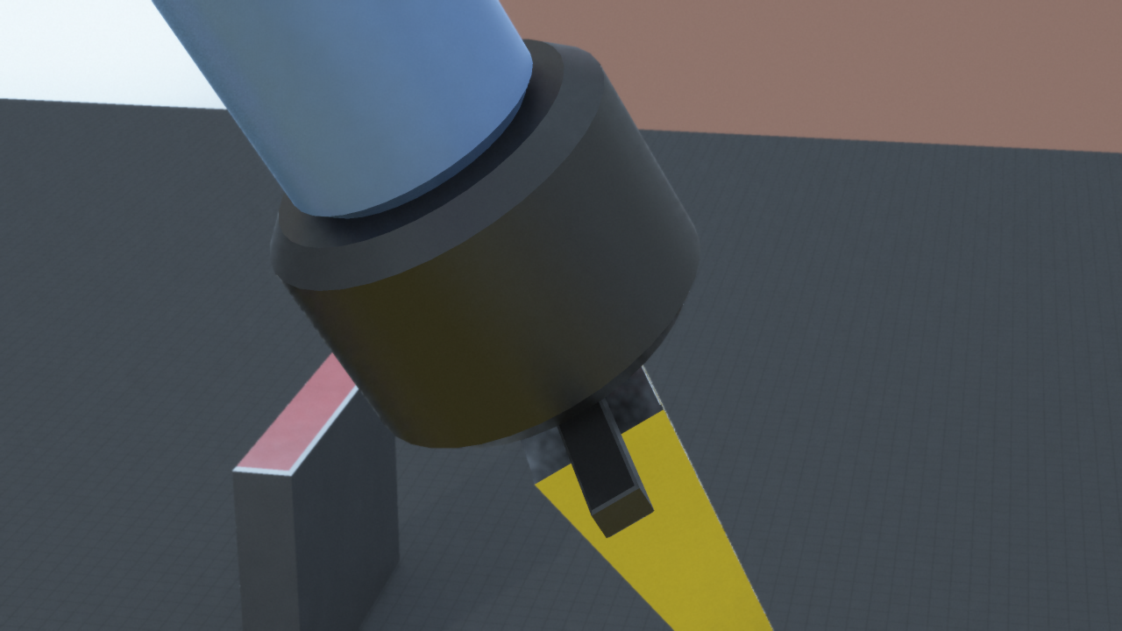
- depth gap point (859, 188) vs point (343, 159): 4127 mm
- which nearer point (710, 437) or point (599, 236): Point (599, 236)
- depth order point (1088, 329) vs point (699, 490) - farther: Point (1088, 329)
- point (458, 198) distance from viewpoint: 323 mm
